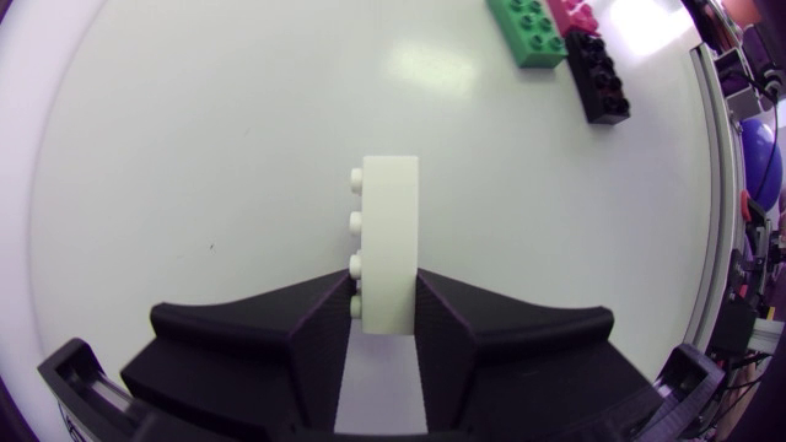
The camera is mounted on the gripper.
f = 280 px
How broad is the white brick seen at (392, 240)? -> About 2.3 centimetres.
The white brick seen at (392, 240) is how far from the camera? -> Looks like 10.7 centimetres.
